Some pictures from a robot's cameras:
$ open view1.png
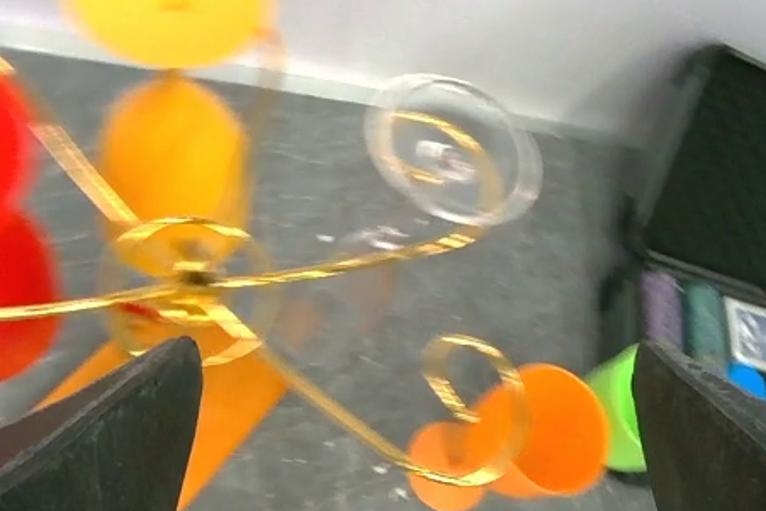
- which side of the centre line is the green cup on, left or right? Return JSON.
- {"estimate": "right"}
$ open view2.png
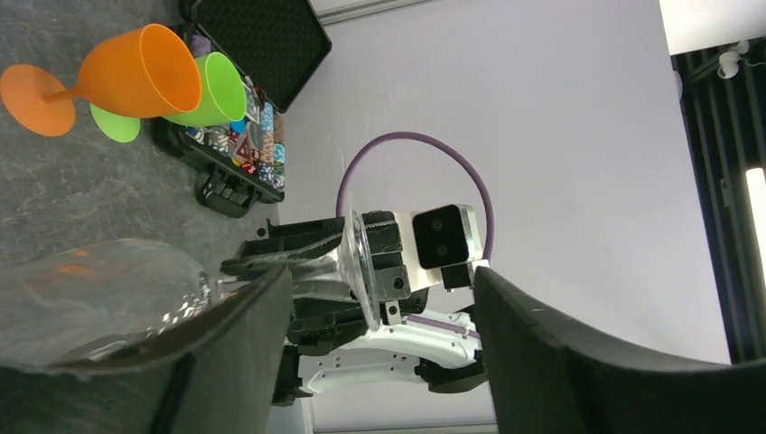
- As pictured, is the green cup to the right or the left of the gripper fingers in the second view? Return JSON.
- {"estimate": "left"}
